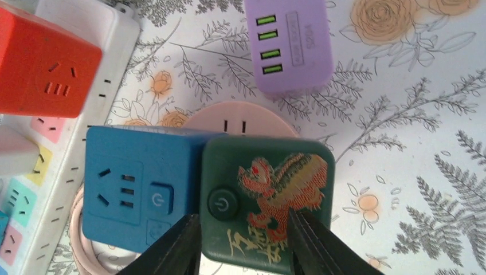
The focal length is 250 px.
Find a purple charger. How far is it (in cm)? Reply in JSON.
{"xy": [289, 46], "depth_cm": 15.1}
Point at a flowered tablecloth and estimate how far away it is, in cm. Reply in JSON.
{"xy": [402, 148], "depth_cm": 16.5}
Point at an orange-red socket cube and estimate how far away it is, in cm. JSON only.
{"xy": [43, 62], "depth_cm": 15.1}
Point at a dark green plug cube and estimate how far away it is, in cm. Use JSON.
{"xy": [269, 172], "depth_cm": 9.9}
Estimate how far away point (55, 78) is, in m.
0.163
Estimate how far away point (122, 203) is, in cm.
12.0
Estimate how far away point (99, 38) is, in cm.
18.6
